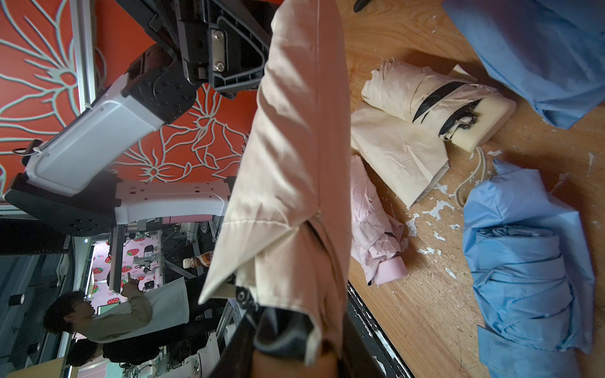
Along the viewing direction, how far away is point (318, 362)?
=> around 6.2 centimetres
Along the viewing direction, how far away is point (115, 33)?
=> around 47.6 centimetres
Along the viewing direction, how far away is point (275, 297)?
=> around 6.5 centimetres
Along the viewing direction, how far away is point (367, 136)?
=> around 32.0 centimetres
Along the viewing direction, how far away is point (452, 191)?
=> around 25.7 centimetres
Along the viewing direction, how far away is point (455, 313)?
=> around 25.1 centimetres
